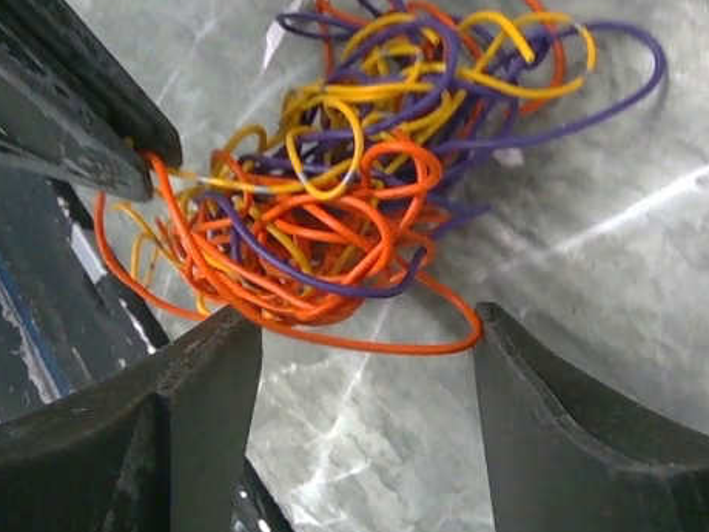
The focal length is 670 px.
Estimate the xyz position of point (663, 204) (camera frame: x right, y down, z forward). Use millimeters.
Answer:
(65, -13, 136)

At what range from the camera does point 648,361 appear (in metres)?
0.140

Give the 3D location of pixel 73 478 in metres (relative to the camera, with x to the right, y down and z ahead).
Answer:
(-0.025, 0.019, 0.062)

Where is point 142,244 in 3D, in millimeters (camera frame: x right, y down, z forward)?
(-79, -8, 256)

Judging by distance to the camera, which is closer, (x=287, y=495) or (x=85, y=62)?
(x=85, y=62)

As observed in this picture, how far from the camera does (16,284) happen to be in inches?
12.53

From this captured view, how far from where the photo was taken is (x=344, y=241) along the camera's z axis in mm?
136

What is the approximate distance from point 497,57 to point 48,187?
0.748ft

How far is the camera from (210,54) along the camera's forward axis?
8.82 inches

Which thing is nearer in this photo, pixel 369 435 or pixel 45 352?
pixel 369 435

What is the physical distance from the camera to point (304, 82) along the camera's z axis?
198mm

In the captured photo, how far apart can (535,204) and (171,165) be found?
0.268 feet

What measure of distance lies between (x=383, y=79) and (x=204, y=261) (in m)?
0.054

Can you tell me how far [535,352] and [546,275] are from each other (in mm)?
49

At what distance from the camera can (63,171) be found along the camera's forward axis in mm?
137

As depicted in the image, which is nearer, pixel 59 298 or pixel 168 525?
pixel 168 525

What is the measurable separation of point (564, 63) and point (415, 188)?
5.0 centimetres

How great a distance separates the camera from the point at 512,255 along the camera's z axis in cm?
15.9

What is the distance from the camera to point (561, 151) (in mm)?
149

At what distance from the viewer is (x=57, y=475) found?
0.195ft

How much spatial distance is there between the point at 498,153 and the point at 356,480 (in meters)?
0.102

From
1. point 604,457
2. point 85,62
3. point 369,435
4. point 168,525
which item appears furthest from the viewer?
point 369,435

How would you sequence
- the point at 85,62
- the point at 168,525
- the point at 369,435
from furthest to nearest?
the point at 369,435
the point at 85,62
the point at 168,525
